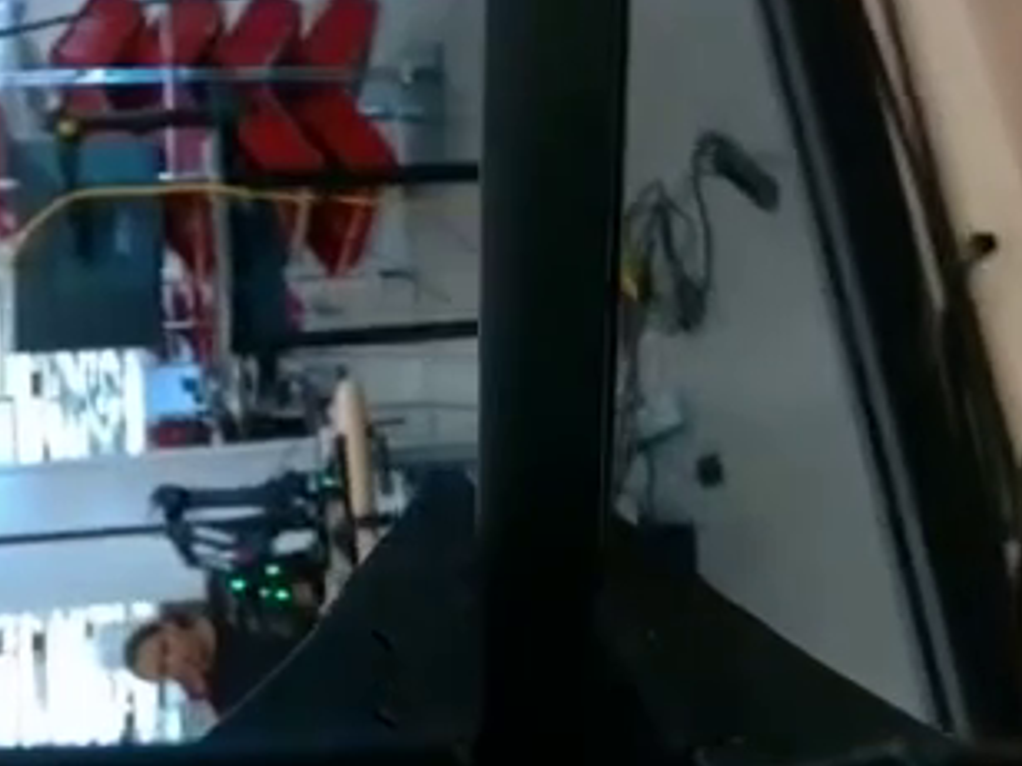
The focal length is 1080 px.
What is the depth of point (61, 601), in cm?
293.1
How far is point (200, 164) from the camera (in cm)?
252.3
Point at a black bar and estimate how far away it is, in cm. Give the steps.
Pixel: (937, 502)
Endpoints: (821, 243), (911, 220)
Size in the image = sqrt((911 - 821)**2 + (243 - 220)**2) = 93 px
True size ~ 2.7 cm
Distance from the camera = focal length * true size / size in the image = 1080 * 2.7 / 93 = 31.4 cm
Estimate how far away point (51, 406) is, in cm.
322.3
